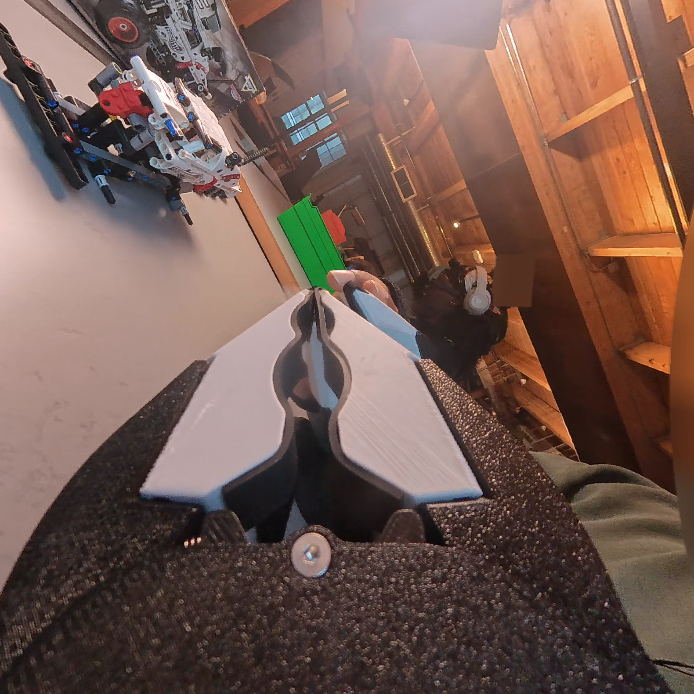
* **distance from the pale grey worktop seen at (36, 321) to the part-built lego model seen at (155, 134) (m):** 0.175
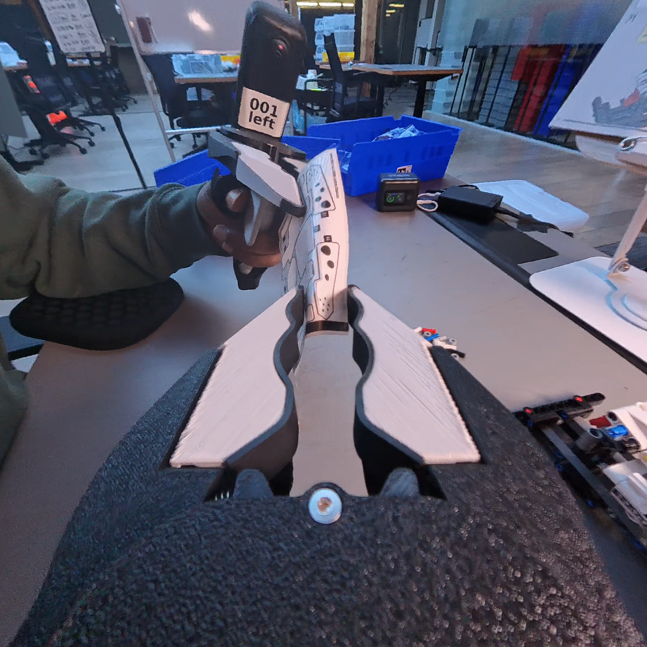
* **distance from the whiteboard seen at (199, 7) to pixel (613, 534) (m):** 2.728
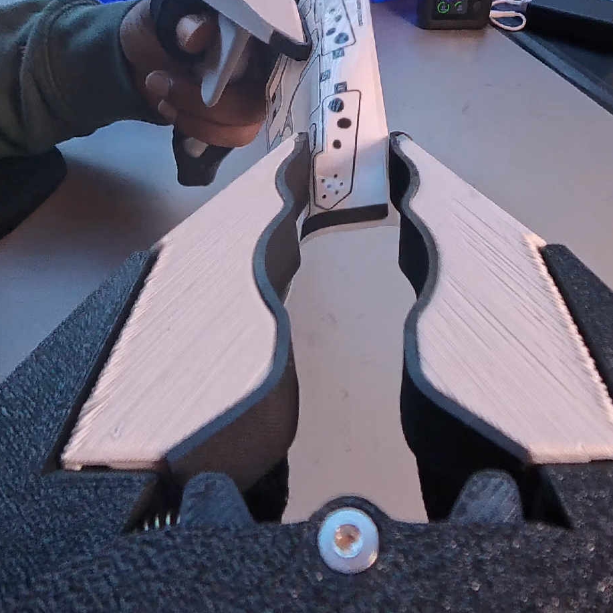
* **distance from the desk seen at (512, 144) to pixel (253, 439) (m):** 0.386
